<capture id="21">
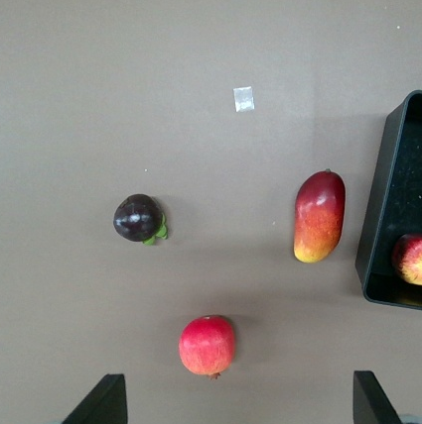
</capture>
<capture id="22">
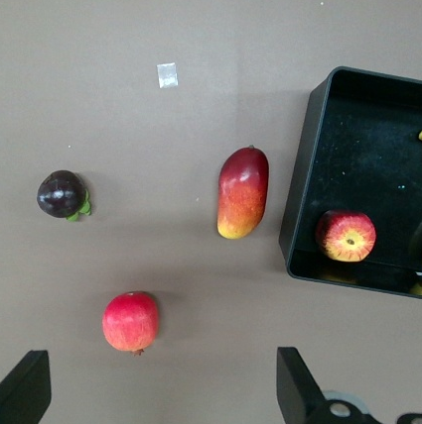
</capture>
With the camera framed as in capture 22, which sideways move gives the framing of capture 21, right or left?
Left
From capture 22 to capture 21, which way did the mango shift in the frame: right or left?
Right
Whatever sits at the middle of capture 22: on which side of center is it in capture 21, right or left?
Right
